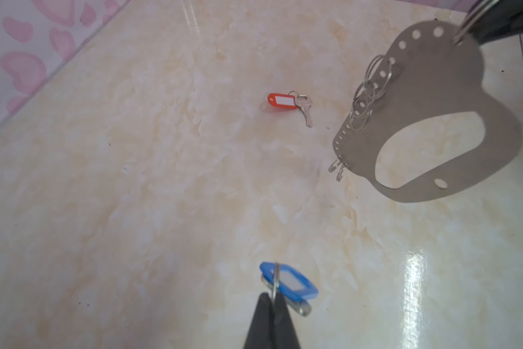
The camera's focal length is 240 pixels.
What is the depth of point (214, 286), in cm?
24.8
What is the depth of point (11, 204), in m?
0.297
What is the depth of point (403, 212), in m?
0.277
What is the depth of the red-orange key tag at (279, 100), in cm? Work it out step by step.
True span ≈ 3.9 cm
Edge pixels: (267, 99), (294, 102)
Span in the image = √((294 − 267)² + (102 − 99)²) = 27 px
Depth = focal length × true span ÷ span in the image = 240 × 3.9 ÷ 27 = 34.7 cm
